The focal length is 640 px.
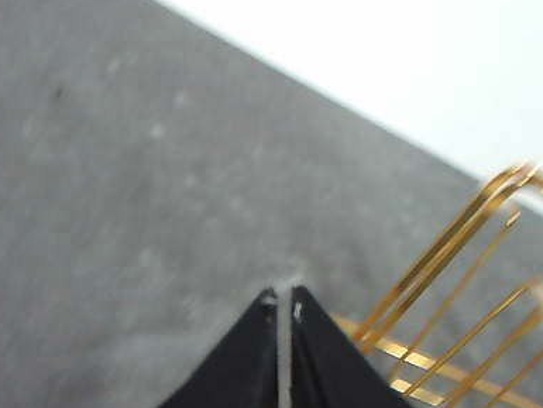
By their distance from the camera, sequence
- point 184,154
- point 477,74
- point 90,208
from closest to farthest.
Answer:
point 90,208 → point 184,154 → point 477,74

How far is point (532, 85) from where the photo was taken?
2.669 feet

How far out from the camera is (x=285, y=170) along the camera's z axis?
0.593 metres

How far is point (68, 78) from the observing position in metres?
0.507

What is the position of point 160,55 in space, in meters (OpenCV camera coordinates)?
(-0.111, -0.148, 0.632)

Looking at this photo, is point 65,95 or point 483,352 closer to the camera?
point 65,95

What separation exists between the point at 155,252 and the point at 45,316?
9.3 cm

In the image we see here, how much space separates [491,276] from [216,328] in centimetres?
38.6

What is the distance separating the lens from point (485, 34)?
77.8cm

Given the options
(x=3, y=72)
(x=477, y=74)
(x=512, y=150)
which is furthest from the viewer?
(x=512, y=150)

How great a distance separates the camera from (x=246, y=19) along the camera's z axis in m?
0.764

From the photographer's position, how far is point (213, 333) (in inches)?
15.05

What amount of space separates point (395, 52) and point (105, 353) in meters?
0.583

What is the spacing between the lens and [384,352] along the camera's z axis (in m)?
0.461

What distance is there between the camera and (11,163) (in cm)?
39.7

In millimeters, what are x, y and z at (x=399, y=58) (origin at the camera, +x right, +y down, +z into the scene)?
(162, -184, 796)

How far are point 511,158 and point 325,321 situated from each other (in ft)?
2.741

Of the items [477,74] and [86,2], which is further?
[477,74]

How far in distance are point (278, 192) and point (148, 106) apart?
13.3 cm

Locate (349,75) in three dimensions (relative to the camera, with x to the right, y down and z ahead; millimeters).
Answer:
(99, -164, 808)

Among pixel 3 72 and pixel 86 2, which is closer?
pixel 3 72

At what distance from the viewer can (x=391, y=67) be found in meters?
0.802

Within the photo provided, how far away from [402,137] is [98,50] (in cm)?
43.8
